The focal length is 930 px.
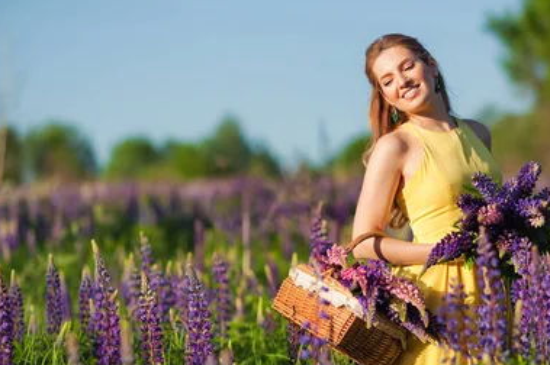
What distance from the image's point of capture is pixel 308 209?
9.95 metres

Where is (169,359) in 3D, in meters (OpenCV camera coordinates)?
(-0.50, 0.84, 4.38)

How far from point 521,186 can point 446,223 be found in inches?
17.6

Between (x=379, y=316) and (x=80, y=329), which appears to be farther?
(x=80, y=329)

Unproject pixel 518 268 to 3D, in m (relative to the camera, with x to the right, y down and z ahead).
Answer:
(0.93, 0.33, 3.50)

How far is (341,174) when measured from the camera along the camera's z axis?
693 inches

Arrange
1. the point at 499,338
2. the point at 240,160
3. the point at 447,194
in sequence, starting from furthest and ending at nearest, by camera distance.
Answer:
the point at 240,160, the point at 447,194, the point at 499,338

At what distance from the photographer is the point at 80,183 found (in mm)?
21975

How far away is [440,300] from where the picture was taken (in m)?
3.74

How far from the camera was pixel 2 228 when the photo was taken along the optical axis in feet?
31.4

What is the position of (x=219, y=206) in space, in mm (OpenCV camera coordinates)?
(-796, 347, 13484)

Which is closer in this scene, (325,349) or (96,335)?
(325,349)

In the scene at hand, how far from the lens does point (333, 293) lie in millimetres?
3615

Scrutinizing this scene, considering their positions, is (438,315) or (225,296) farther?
(225,296)

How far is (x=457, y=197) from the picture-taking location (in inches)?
151

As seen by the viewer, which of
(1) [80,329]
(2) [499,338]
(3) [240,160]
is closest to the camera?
(2) [499,338]

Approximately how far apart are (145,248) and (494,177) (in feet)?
6.82

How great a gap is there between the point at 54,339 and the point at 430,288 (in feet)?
7.03

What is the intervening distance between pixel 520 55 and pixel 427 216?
120 feet

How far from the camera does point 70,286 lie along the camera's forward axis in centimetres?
770

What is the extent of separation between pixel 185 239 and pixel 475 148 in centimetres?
659

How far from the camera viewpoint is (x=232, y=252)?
23.5 ft

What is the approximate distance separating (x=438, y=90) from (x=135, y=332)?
2.27 metres
